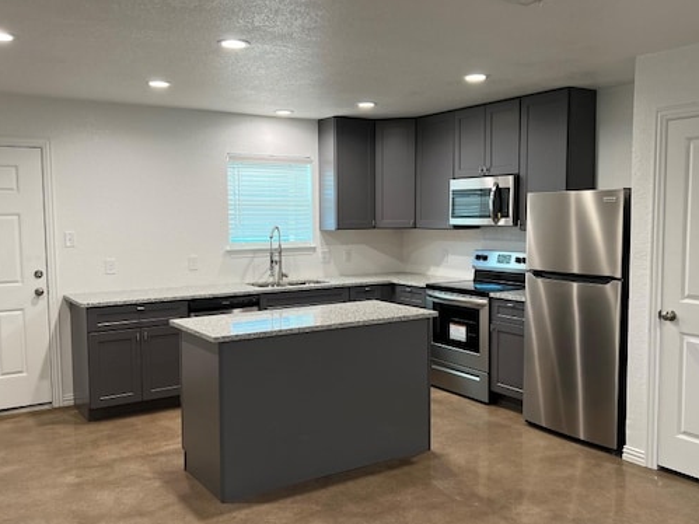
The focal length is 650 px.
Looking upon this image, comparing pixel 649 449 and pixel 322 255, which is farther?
pixel 322 255

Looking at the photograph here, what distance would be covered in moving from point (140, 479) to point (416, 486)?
1555mm

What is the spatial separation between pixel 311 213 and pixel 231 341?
3.21 m

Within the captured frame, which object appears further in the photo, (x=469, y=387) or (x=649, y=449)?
(x=469, y=387)

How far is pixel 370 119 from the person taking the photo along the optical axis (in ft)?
20.5

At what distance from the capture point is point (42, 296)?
4929mm

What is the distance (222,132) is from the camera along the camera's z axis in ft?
18.7

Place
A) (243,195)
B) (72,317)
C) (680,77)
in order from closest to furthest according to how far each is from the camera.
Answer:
(680,77)
(72,317)
(243,195)

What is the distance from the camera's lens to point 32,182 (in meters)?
4.85

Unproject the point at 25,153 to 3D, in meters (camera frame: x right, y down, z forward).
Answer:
(-2.42, -0.81, 4.82)

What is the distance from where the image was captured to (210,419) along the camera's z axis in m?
3.38

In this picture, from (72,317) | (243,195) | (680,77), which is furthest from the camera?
(243,195)

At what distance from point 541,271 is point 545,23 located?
181cm

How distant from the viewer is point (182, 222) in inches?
218

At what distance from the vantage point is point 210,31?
3.17 meters

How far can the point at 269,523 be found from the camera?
3149mm

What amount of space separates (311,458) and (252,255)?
8.92 feet

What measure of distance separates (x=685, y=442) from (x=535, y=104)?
2.59 metres

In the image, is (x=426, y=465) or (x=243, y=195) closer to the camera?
(x=426, y=465)

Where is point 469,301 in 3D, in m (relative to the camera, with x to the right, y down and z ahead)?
(0.96, 0.32, 5.22)

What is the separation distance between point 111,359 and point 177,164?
1748 mm

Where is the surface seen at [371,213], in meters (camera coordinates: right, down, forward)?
(0.21, -0.47, 6.33)

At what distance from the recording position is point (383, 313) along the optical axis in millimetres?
3875
